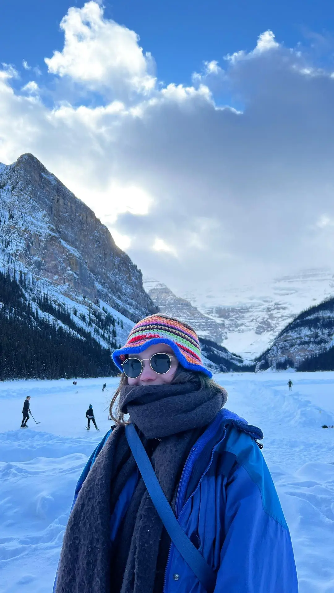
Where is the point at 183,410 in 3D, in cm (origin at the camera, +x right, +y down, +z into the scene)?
(9, 60, 173)

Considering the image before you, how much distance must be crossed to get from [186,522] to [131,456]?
476 mm

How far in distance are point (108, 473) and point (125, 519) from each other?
0.76ft

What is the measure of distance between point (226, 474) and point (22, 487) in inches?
214

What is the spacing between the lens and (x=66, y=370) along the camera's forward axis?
6344 cm

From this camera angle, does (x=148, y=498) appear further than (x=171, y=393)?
No

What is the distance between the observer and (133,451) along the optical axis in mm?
1748

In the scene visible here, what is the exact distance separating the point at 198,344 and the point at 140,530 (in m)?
1.04

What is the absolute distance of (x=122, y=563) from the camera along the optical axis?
164 centimetres

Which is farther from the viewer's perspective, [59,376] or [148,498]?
[59,376]

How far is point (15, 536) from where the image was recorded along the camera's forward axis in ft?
13.8

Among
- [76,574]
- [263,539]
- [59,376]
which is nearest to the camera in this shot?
[263,539]

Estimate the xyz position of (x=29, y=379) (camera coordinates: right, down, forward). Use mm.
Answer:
(-21849, 13217, 52094)

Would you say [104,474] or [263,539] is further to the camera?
[104,474]

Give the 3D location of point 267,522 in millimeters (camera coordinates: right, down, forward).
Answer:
(432, 972, 1409)

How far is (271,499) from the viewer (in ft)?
4.83

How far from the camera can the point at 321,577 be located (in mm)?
3387

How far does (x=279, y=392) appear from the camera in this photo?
2341 centimetres

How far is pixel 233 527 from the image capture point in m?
1.38

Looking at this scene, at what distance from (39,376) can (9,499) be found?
2196 inches

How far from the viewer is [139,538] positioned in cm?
149

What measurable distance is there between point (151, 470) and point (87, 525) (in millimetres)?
446

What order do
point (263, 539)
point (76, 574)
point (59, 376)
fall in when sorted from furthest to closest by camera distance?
point (59, 376) → point (76, 574) → point (263, 539)
